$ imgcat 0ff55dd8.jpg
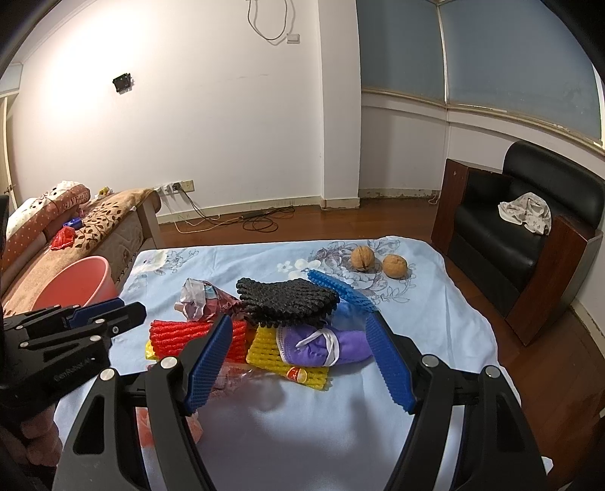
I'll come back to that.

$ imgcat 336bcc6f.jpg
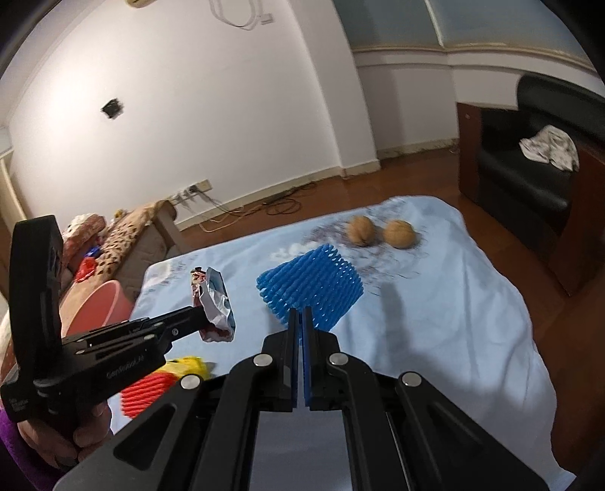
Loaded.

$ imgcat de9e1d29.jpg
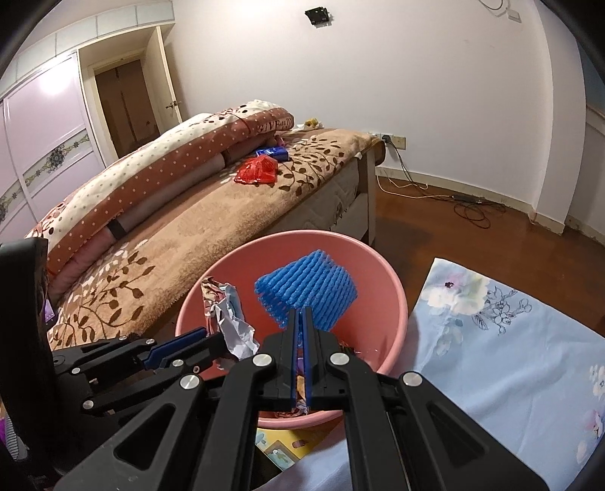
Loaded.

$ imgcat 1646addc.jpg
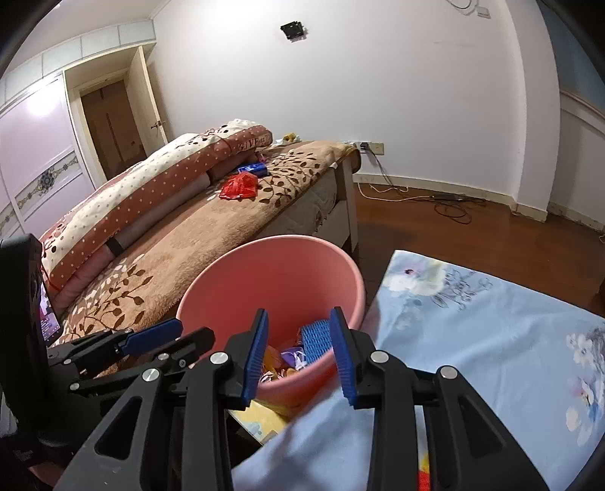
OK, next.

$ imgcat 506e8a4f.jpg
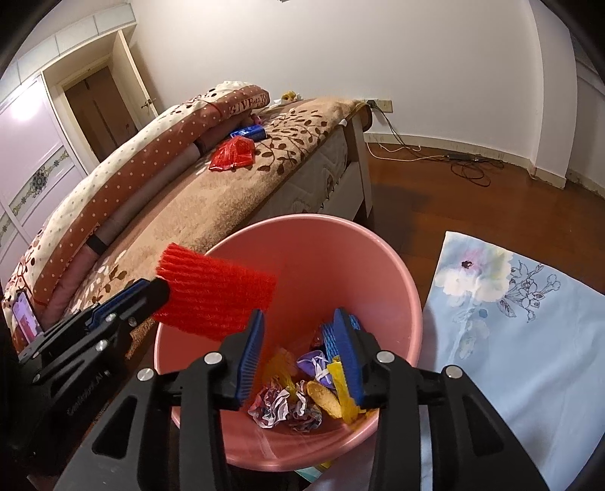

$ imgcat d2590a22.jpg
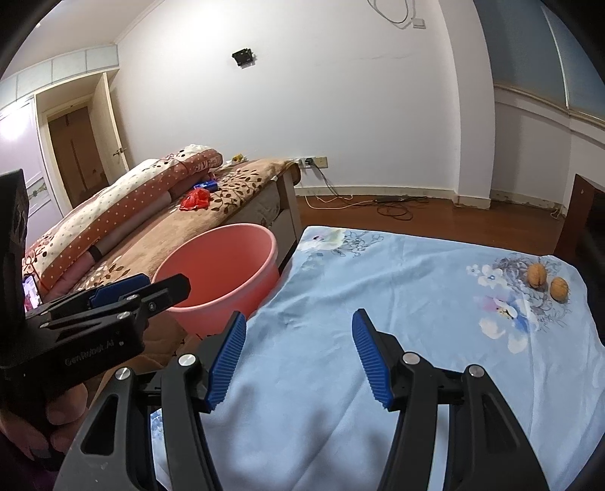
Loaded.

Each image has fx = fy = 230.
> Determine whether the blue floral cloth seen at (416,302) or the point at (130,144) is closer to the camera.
The blue floral cloth seen at (416,302).
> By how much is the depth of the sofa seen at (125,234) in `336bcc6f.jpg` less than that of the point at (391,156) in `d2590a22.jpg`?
31.3 inches.
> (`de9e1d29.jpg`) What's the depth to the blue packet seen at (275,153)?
21.4 inches.
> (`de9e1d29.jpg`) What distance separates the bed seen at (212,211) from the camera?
16.6 inches.
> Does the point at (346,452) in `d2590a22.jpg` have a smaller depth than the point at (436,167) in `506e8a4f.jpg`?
Yep.
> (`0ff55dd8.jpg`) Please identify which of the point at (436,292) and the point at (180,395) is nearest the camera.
The point at (180,395).
